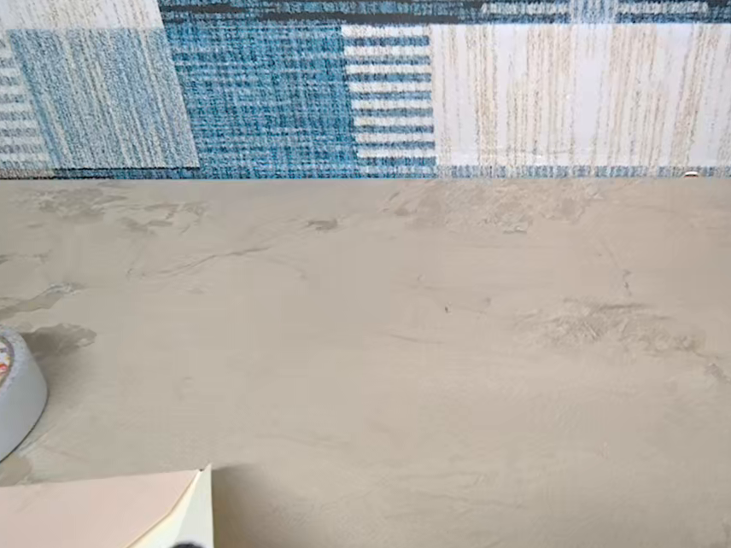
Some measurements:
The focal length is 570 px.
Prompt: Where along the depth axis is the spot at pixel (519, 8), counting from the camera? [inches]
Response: about 16.6 in

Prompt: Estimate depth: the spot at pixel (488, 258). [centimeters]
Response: about 37.0 cm

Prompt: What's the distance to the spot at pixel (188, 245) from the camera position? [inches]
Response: about 16.9 in

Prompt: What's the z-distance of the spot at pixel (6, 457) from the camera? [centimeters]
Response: about 30.0 cm

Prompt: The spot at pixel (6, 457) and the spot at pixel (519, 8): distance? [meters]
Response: about 0.400 m

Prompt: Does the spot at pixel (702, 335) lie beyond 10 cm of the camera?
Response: yes

